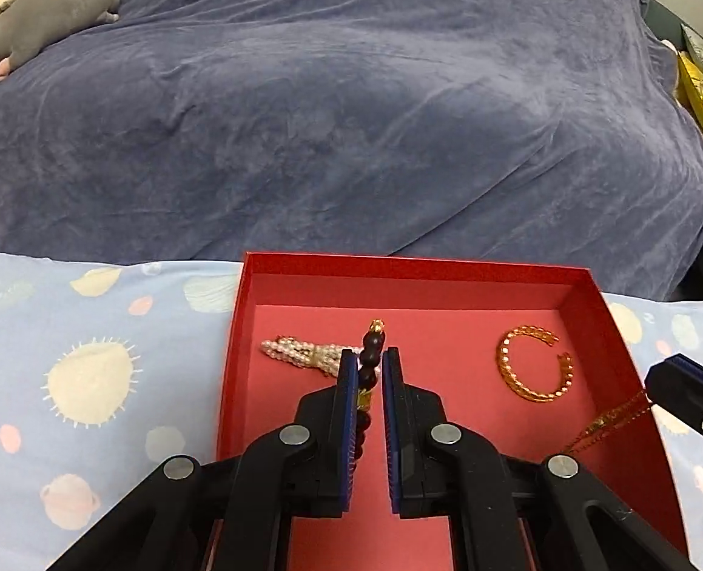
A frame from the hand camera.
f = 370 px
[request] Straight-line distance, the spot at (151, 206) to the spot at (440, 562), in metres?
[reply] About 0.731 metres
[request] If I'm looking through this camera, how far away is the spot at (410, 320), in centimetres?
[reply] About 25.2 centimetres
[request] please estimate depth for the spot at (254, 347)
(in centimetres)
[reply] About 22.4 centimetres
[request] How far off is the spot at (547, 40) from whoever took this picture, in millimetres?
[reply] About 780 millimetres
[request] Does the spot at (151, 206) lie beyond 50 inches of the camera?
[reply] Nope
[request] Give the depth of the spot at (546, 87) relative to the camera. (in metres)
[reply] About 0.681 metres
